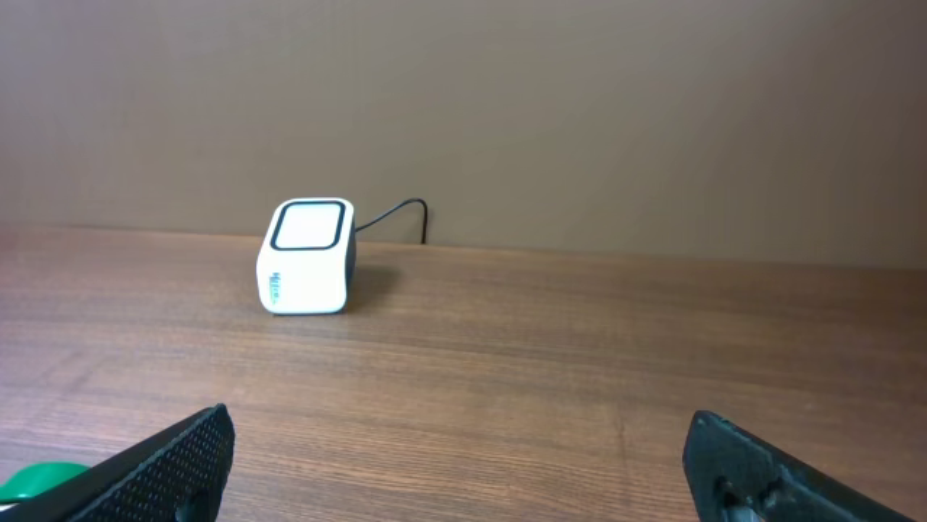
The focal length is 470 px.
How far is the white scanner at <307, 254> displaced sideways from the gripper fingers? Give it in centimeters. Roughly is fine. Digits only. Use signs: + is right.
-15
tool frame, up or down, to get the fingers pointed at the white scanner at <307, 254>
down
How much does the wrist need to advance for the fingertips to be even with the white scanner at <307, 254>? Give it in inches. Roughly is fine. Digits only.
14
